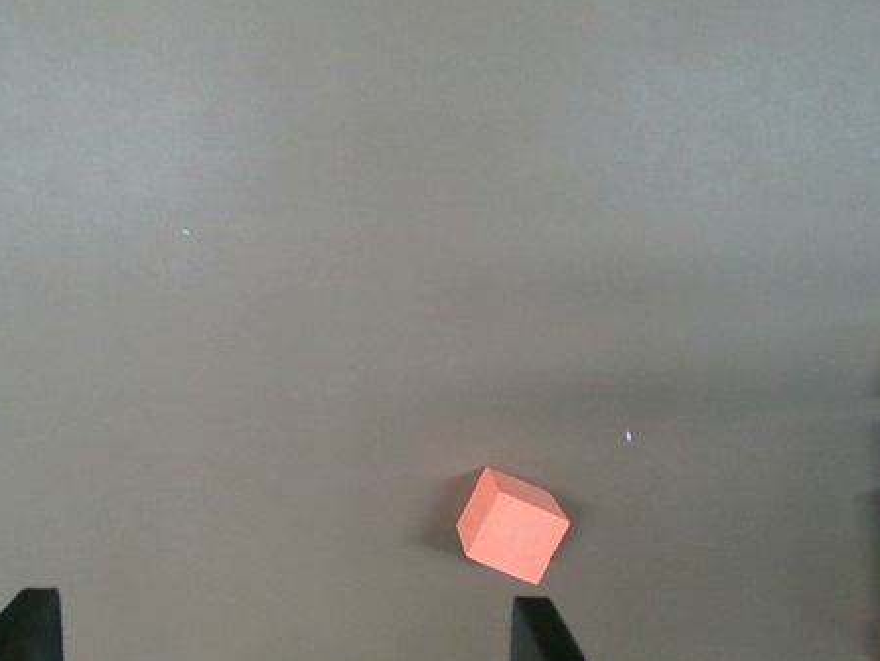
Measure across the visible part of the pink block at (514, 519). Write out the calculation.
Real size ≈ 7.4 cm
Opposite edges: (491, 566), (532, 485)
Size in the image = √((532 - 491)² + (566 - 485)²) = 91 px
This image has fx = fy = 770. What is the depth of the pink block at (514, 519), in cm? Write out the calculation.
Depth = focal length · real size / size in the image = 770 · 7.4 / 91 = 62.6 cm
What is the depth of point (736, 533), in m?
0.655
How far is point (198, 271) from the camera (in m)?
0.619
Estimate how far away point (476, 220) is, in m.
0.607
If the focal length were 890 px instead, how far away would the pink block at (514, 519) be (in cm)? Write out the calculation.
Depth = focal length · real size / size in the image = 890 · 7.4 / 91 = 72.4 cm
